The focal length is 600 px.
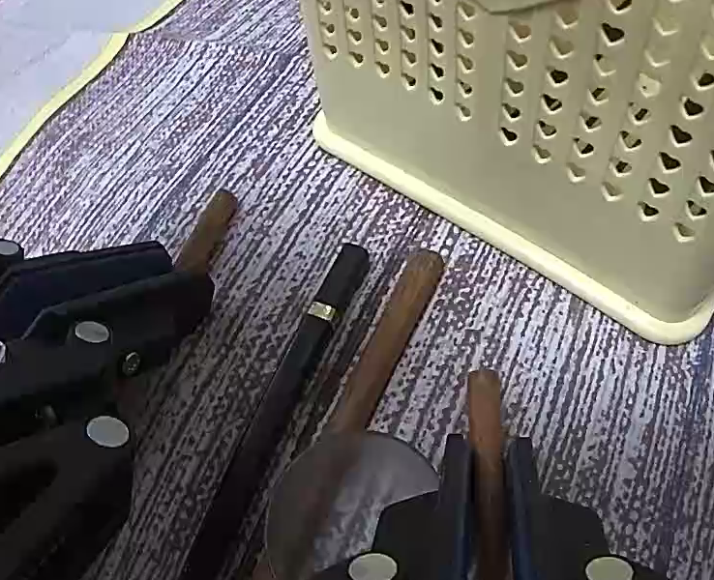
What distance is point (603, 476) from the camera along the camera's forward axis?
11.9 cm

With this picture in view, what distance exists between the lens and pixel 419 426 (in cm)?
13.2

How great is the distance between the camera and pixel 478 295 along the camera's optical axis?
0.148 metres

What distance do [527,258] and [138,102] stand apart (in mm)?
157

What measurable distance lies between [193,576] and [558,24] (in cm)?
13.4

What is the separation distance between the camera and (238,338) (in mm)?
149

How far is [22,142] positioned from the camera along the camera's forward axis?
20.9 centimetres

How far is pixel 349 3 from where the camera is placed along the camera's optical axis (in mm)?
133

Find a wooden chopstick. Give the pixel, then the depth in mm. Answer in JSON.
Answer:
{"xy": [486, 409], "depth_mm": 127}

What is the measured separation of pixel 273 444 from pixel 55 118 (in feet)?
0.553

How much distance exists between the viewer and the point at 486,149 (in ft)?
0.444

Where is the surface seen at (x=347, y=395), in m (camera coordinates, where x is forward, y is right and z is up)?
(0.136, -0.002, -0.024)

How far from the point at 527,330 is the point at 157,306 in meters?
0.088

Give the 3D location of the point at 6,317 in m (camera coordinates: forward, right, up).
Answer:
(0.115, -0.078, -0.005)

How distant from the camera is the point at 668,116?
0.093 m

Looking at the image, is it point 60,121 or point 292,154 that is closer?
point 292,154

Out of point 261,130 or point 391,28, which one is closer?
point 391,28

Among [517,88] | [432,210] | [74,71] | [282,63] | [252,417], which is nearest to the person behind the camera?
[517,88]
